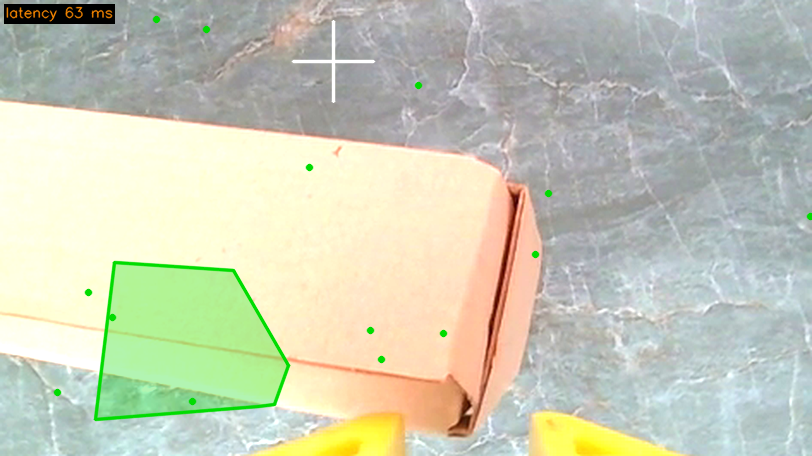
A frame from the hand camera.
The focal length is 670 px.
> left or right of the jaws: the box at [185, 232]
left
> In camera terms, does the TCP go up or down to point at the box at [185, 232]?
up
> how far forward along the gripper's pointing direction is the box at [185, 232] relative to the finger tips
about 2.5 cm
